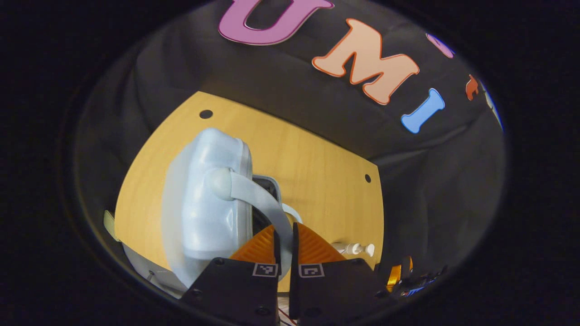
Along the camera's viewing axis, the suitcase seen at (204,203) is 98 mm out.
Pixel (313,91) sits 439 mm from the camera.
Measured from the camera, pixel (324,185) is 556 mm away.
Measured point to point, pixel (312,185) and the suitcase seen at (204,203) are 464 mm apart.
From the look of it, pixel (191,218) is 90 mm from the camera.
Weighing pixel (325,146) against pixel (312,185) for camera distance, the nearer is pixel (312,185).
Between pixel (313,91) and pixel (325,146), the distance is 308 mm.
Measured from the camera, pixel (274,159) is 516 mm away.
